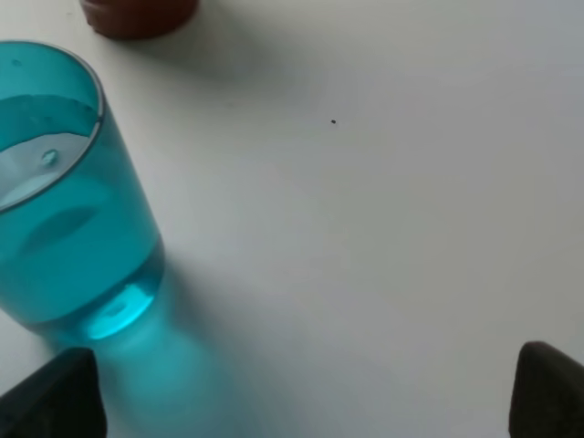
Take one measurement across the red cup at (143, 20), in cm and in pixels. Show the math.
Actual size ≈ 5.6 cm
Edge pixels: (87, 20), (187, 20)
Apparent size = 187 - 87 = 100 px
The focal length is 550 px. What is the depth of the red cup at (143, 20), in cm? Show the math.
Depth = focal length * actual size / apparent size = 550 * 5.6 / 100 = 30.8 cm
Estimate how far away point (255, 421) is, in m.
0.208
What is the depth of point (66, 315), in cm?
19.3
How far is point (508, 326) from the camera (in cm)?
22.4
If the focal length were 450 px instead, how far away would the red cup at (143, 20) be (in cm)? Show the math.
Depth = focal length * actual size / apparent size = 450 * 5.6 / 100 = 25.2 cm
